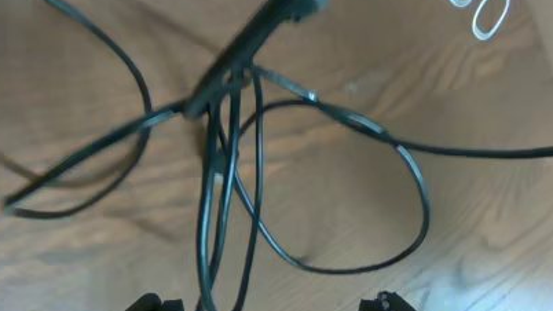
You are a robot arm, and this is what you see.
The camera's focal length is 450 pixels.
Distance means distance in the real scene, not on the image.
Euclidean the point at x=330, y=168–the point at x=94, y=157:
21.2 centimeters.
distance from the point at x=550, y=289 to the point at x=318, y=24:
50.9 centimeters.
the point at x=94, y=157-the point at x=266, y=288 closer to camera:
The point at x=94, y=157.
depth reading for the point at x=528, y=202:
64.3 centimeters.
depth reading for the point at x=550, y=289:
63.1 centimeters.
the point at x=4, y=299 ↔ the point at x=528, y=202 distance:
65.2 centimeters.
